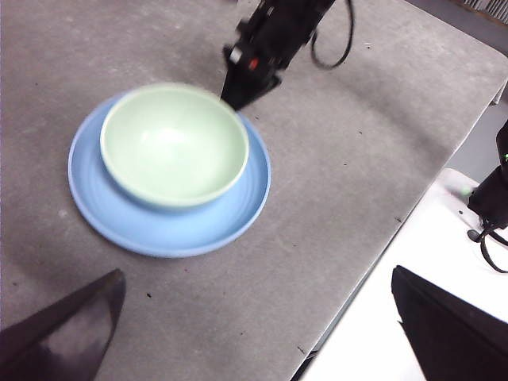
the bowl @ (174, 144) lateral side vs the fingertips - Left.
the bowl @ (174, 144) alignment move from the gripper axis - Left: 10.7 centimeters and down: 3.0 centimeters.
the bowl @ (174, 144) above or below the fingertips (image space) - Above.
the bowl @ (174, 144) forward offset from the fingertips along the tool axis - 33.2 centimeters.
